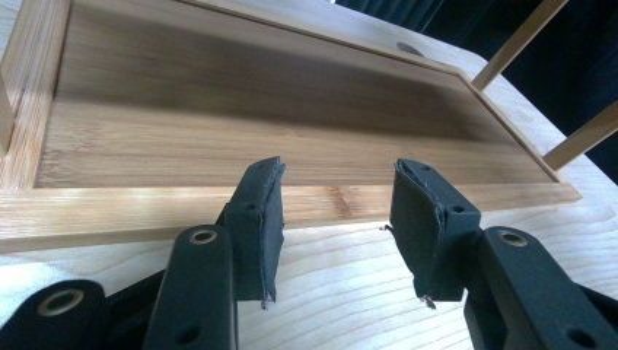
viewer distance to the spot at <554, 67>: 1.18 meters
how much farther the spot at <598, 75> is than the spot at <356, 218>: 0.91 meters
the spot at <557, 190> distance from viewpoint: 0.30 meters
the spot at <337, 114> depth (from camera): 0.24 meters
deeper of the spot at <112, 32> and the spot at <38, 69>: the spot at <112, 32>
the spot at <557, 190> ↔ the spot at <554, 67> distance: 1.20 meters
